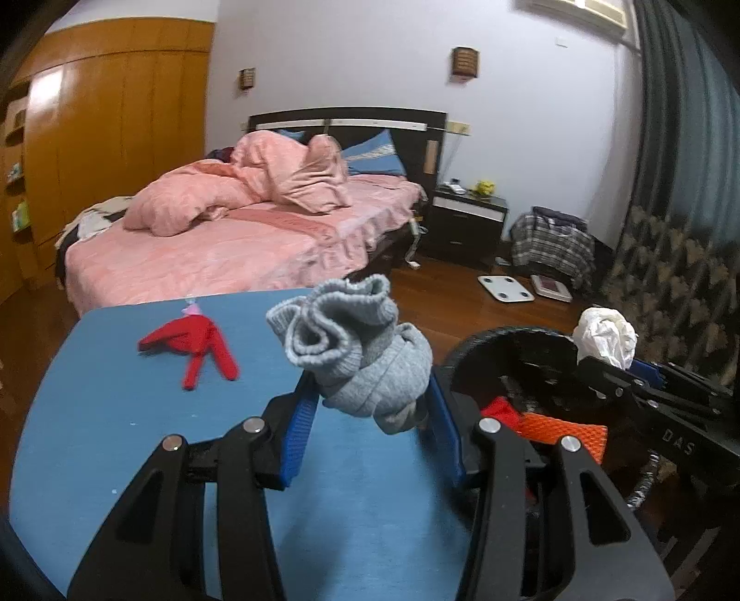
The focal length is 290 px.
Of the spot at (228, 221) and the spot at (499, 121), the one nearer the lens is the spot at (228, 221).
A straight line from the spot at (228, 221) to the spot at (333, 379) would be 106.2 cm long.
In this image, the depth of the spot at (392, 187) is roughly 165.3 cm.
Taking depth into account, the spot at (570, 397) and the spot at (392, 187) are 156.8 cm apart.
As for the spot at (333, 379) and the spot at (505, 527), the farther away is the spot at (333, 379).
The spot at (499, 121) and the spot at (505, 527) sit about 222.7 cm from each other.
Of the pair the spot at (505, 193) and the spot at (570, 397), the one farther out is the spot at (505, 193).
